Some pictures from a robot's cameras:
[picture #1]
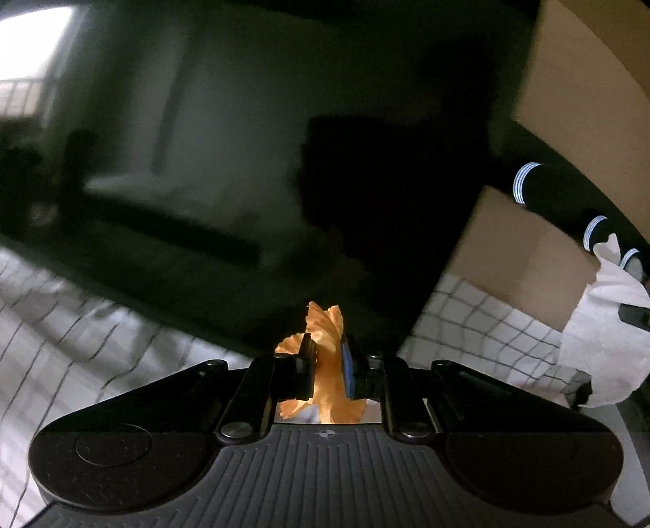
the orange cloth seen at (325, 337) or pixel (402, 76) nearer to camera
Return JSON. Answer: {"result": "orange cloth seen at (325, 337)"}
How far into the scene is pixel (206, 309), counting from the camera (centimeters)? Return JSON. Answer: {"result_cm": 26.6}
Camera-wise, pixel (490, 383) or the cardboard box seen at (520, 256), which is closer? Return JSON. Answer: {"result": "pixel (490, 383)"}
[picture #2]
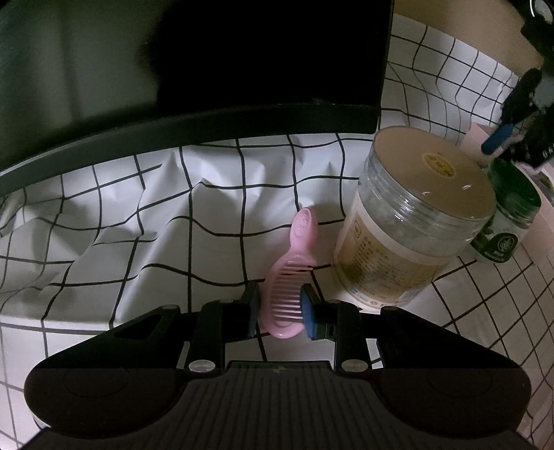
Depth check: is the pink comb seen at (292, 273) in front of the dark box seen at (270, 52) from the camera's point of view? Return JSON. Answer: {"result": false}
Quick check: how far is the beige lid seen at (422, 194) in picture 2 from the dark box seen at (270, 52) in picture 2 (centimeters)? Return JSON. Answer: {"result_cm": 9.8}
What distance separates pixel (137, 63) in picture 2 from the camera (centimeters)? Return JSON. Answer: {"result_cm": 9.5}
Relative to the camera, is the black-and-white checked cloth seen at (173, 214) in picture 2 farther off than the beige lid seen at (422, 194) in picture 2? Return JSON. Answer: {"result": true}
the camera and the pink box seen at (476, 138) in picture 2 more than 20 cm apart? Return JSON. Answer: {"result": true}
